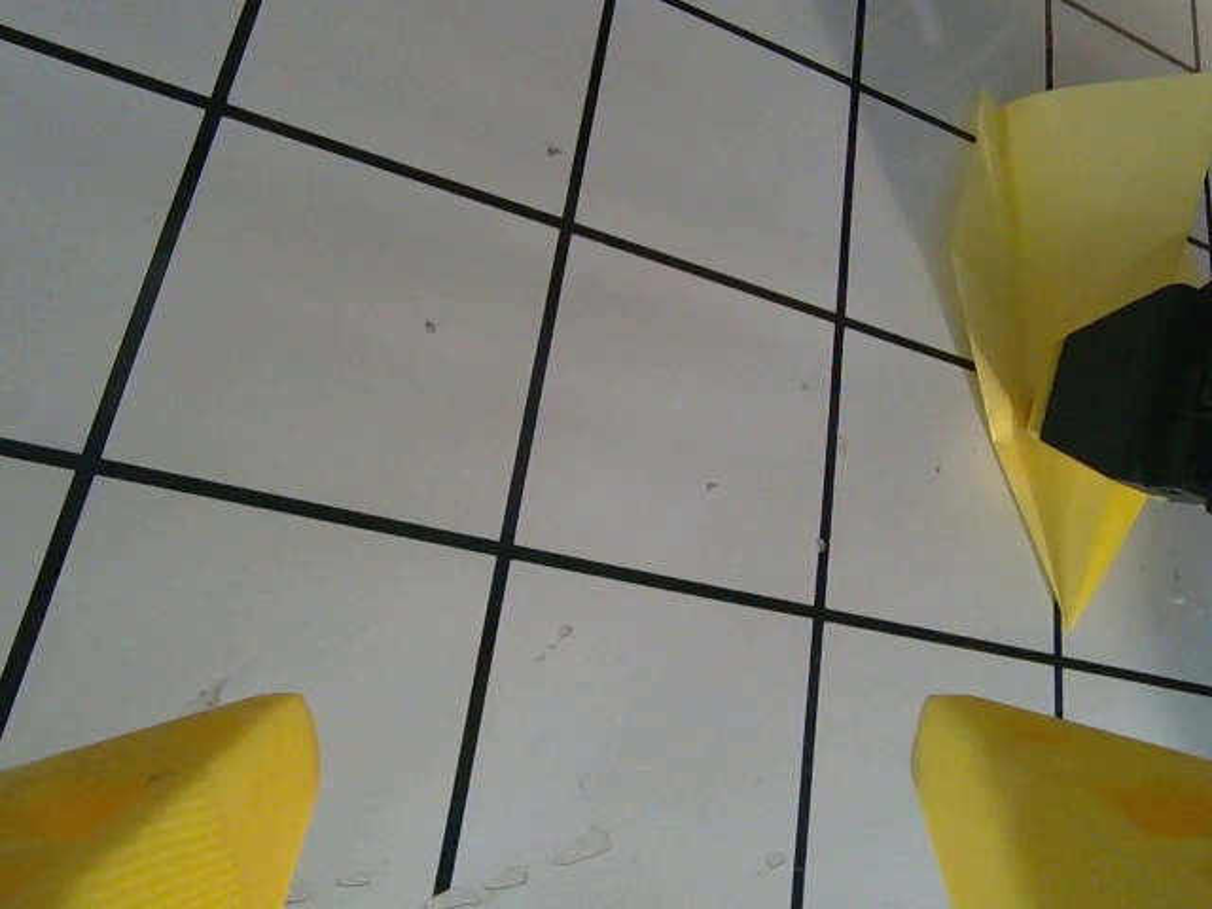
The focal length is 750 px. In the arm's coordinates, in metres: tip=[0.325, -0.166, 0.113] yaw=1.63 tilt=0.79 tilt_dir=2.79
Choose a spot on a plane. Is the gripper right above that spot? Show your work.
Plane: pixel (1061, 247)
Where the gripper would land: (453, 689)
Gap right in the picture ≈ 0.225 m
Gap up in the picture ≈ 0.162 m
Picture right, in the arm's axes = (cos(yaw), sin(yaw)) = (cos(1.63), sin(1.63)) = (-0.059, 0.998)
Picture up, in the arm's axes = (-sin(yaw), cos(yaw)) = (-0.998, -0.059)
Move = gap right * picture right + gap up * picture up = 0.225 * (-0.059, 0.998) + 0.162 * (-0.998, -0.059) = (-0.175, 0.215) m
Goal = tip + move = (0.325, -0.166) + (-0.175, 0.215) = (0.150, 0.049) m
Distance to move = sqrt((-0.175)^2 + 0.215^2) = 0.277 m
Lined up (within 0.02 m)? 0.277 >= 0.02, so no
